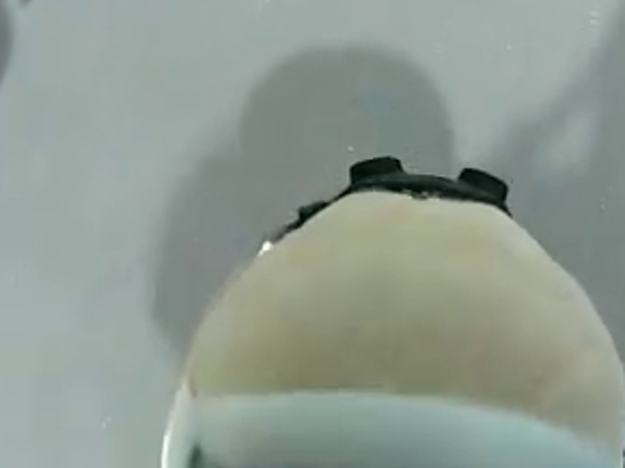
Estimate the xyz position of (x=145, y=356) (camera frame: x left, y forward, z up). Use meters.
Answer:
(0.061, 0.155, -0.045)

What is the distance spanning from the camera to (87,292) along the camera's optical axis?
0.16 meters

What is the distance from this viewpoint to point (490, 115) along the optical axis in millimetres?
139

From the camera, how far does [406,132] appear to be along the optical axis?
0.470 ft

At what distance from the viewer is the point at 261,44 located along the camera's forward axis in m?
0.15

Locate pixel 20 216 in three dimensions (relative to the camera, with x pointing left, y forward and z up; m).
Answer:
(0.125, 0.166, 0.003)

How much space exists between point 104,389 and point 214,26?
143 millimetres

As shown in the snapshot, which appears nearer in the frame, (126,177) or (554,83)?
(554,83)

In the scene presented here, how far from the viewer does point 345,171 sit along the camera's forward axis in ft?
0.48

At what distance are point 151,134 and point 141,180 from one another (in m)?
0.02

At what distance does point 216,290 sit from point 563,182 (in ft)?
0.40

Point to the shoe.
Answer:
(406, 326)

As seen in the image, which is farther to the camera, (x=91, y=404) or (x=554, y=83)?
(x=91, y=404)

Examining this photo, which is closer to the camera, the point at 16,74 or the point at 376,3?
the point at 376,3

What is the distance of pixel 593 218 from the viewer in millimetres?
133

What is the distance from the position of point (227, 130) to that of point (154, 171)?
1.22 inches

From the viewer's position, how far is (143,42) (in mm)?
159

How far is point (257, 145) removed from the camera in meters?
0.15
